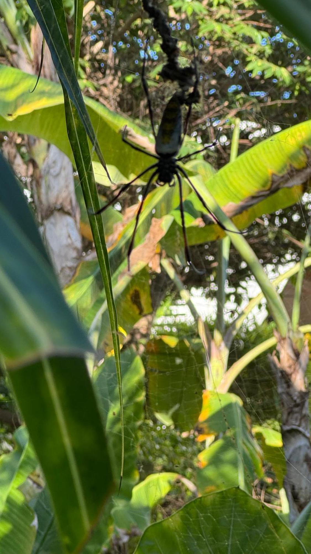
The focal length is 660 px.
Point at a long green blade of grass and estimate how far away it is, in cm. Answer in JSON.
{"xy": [97, 231], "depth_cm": 38.2}
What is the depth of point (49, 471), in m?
0.295
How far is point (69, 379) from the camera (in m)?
0.294
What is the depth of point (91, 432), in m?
0.295
